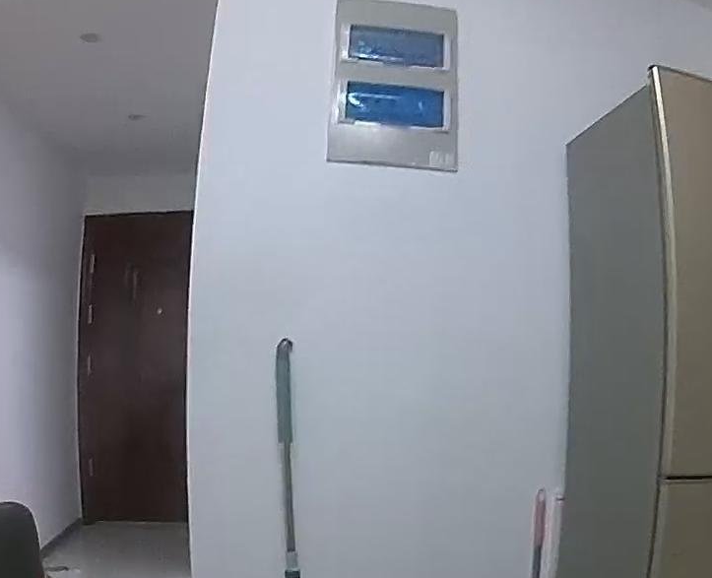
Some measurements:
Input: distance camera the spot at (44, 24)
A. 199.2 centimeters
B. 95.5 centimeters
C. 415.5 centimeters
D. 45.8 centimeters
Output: A.
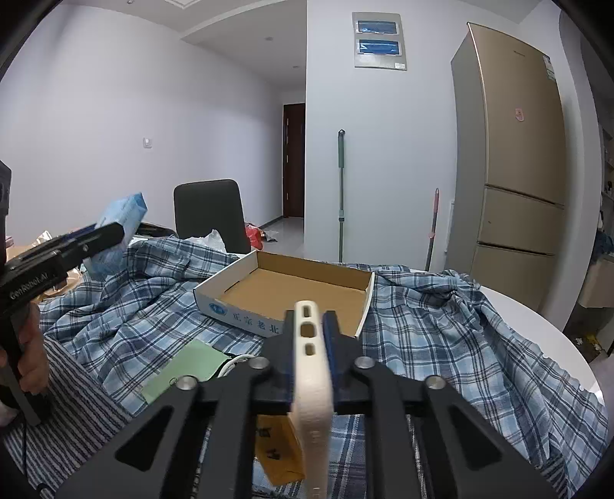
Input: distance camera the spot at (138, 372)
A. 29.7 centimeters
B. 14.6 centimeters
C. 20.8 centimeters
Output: C.
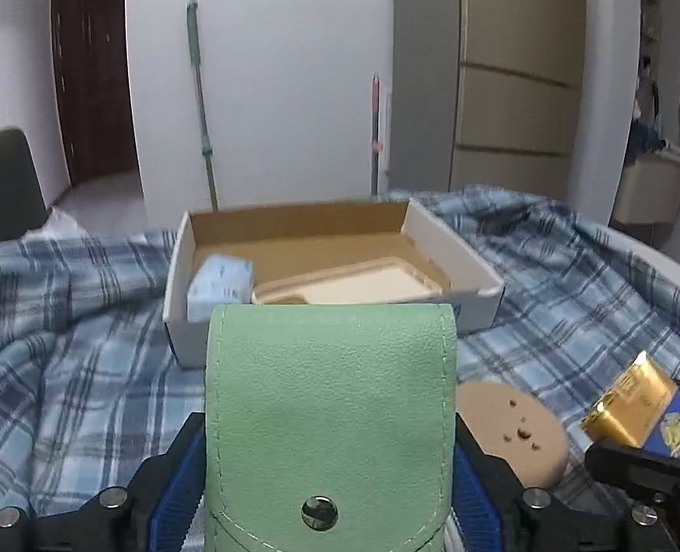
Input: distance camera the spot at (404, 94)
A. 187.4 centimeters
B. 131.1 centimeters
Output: B.
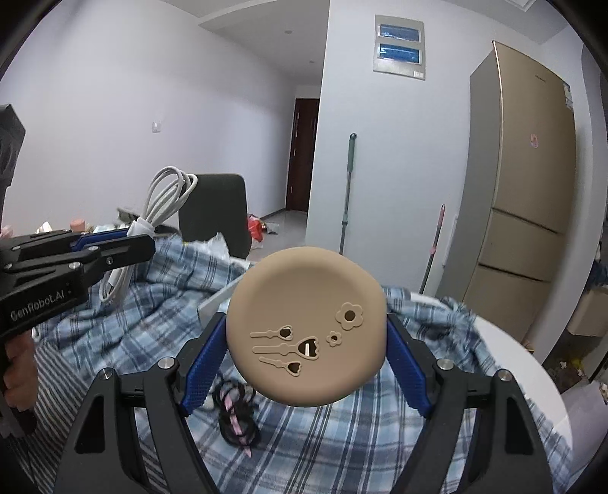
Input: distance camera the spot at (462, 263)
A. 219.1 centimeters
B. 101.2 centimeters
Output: B.
